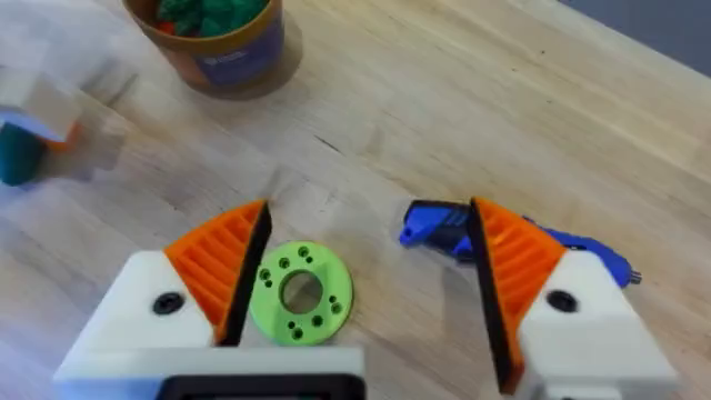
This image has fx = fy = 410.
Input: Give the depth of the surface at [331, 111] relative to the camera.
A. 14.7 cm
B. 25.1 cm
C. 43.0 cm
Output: C
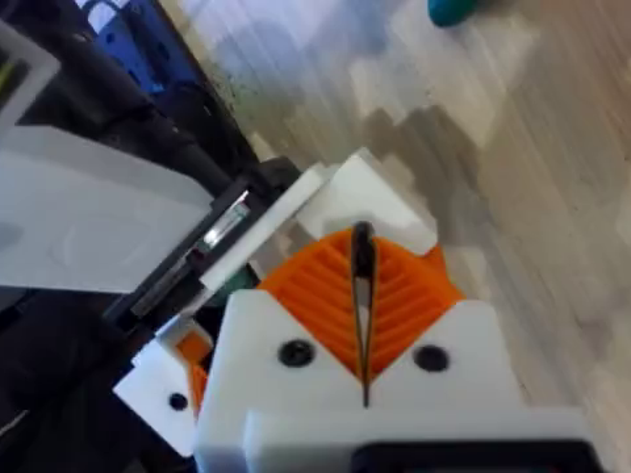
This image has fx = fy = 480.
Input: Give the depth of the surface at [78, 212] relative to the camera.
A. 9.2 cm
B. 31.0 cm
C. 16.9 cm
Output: C
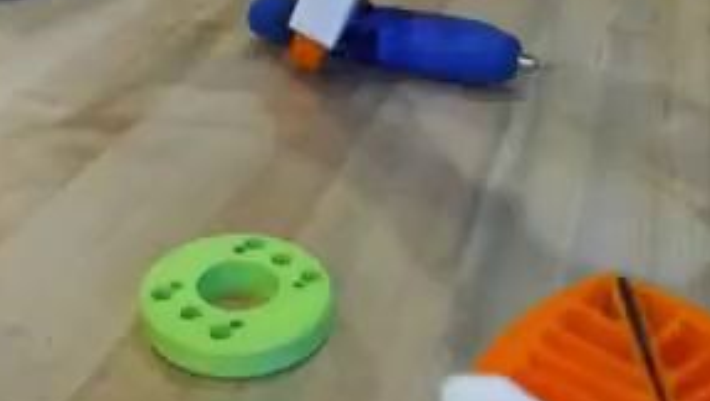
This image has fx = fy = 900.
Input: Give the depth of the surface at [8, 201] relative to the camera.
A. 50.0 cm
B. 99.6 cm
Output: A
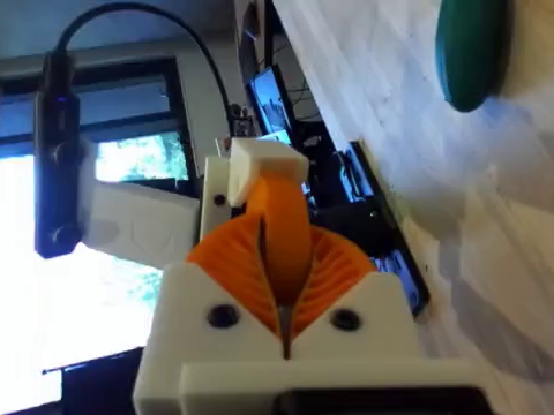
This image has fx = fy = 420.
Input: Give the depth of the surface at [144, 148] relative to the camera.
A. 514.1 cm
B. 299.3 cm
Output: B
